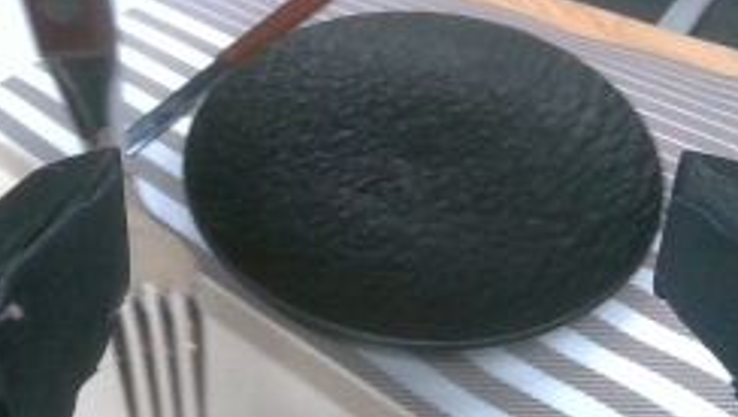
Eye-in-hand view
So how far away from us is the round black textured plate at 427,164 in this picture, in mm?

The round black textured plate at 427,164 sits about 305mm away.

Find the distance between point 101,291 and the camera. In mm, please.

Depth: 81mm.

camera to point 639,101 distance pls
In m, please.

Around 0.352m.

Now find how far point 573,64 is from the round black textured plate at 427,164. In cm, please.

I get 9.6cm.

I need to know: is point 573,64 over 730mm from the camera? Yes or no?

no

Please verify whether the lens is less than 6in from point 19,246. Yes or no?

yes

